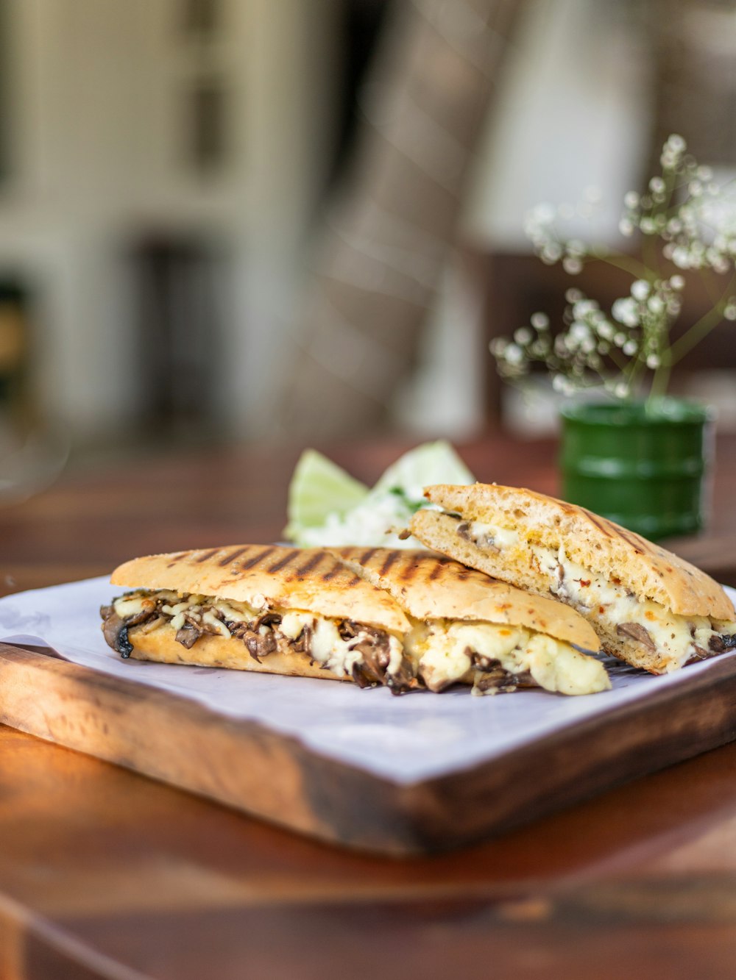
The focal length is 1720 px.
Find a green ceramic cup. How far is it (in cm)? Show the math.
Pixel: (640, 462)
Endpoints: (561, 435), (705, 486)
Apparent size = √((705 - 561)² + (486 - 435)²) = 153 px
Real size ≈ 7.0 cm
Distance = focal length × real size / apparent size = 1720 × 7.0 / 153 = 78.7 cm
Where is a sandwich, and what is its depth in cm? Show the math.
Pixel: (347, 620)
Endpoints: (104, 608), (595, 643)
Apparent size = √((595 - 104)² + (643 - 608)²) = 492 px
Real size ≈ 16.7 cm
Distance = focal length × real size / apparent size = 1720 × 16.7 / 492 = 58.4 cm
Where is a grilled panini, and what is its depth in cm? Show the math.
Pixel: (482, 626)
Endpoints: (335, 552), (609, 685)
Apparent size = √((609 - 335)² + (685 - 552)²) = 305 px
Real size ≈ 10.1 cm
Distance = focal length × real size / apparent size = 1720 × 10.1 / 305 = 57.0 cm
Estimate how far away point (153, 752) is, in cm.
53.3
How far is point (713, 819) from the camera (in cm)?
51.2
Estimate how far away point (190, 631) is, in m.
0.59
